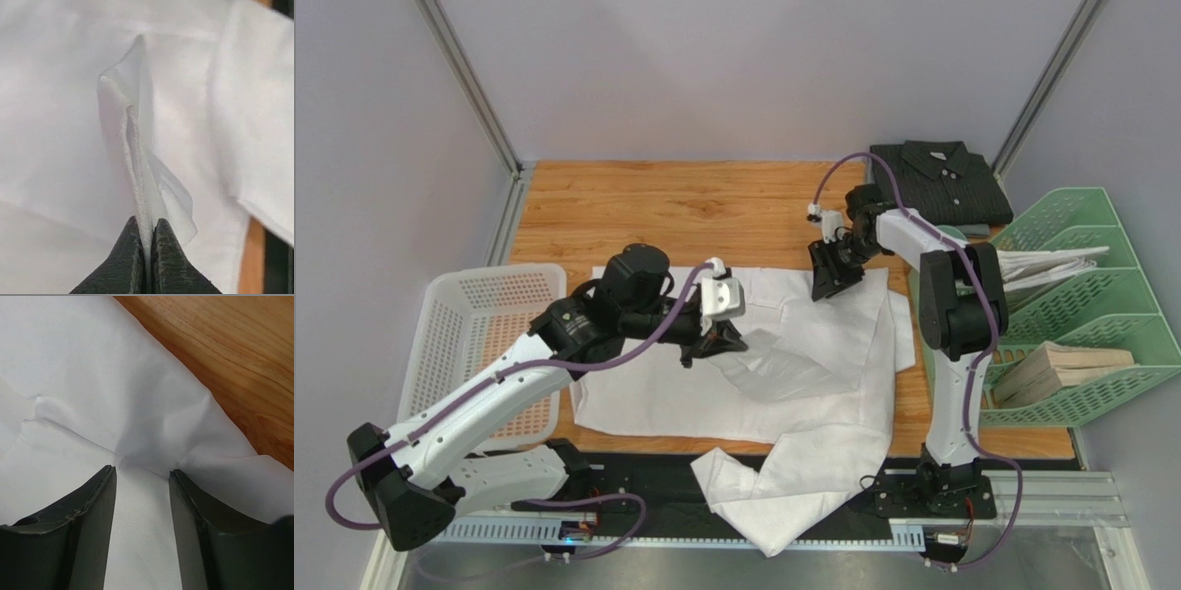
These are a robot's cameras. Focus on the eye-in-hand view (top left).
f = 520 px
Prompt: what is distance of the surface at column 50, row 256 to the camera
Answer in centimeters. Tell me briefly.
Response: Estimated at 39.3 centimetres.

Prompt: The surface at column 148, row 233 and the surface at column 238, row 250: which is further from the camera? Tell me briefly.
Response: The more distant is the surface at column 238, row 250.

Prompt: Estimate how far from the lens the surface at column 134, row 287 is. Answer in centimeters. Tell me briefly.
Response: Approximately 9.4 centimetres.

Prompt: Can you measure the surface at column 50, row 256 to the surface at column 272, row 190 (centimeters)? Tell me briefly.
Response: The distance is about 17.7 centimetres.

Prompt: What's the z-distance of the surface at column 272, row 190 from the camera (centimeters)? Tell me briefly.
Response: Roughly 39.2 centimetres from the viewpoint.

